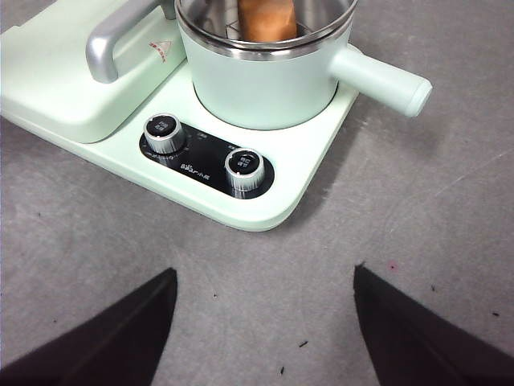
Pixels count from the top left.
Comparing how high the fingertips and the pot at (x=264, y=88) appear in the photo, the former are lower.
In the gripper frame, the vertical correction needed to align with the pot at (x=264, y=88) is 4.3 centimeters up.
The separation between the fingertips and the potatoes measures 26.5 centimeters.
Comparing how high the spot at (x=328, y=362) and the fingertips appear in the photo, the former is lower.
